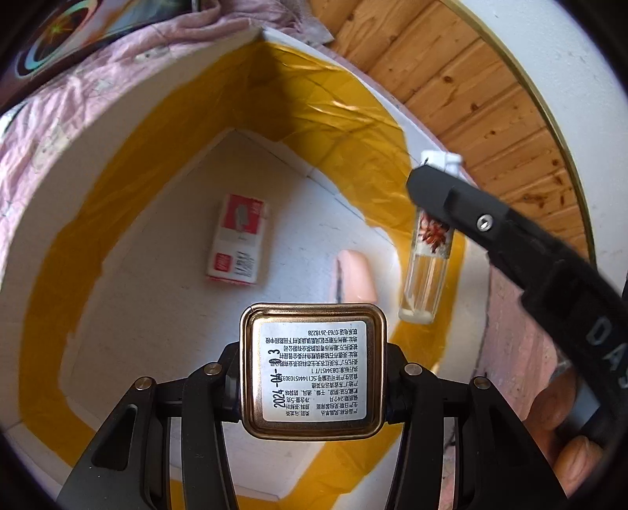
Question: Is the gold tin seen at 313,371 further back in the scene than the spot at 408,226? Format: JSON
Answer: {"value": false}

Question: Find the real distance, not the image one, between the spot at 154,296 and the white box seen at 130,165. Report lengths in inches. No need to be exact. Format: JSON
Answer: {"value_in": 4}

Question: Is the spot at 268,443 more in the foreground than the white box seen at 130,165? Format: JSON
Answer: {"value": false}

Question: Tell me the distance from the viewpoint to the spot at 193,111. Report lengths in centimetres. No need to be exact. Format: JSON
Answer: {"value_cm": 12}

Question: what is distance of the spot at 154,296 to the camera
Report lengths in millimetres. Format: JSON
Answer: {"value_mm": 156}

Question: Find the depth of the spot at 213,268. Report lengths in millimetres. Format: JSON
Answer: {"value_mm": 167}

